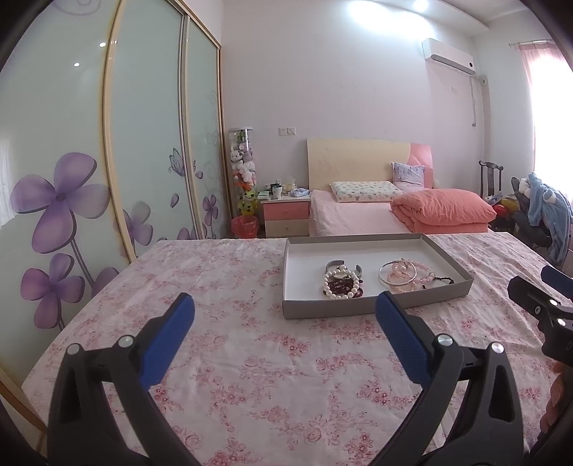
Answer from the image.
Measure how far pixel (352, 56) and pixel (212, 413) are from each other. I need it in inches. 110.0
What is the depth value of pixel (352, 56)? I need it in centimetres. 175.9
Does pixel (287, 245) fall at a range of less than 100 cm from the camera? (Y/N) Y.
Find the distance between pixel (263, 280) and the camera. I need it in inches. 15.3
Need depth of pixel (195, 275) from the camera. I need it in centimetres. 41.1
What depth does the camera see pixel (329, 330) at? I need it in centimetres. 26.9
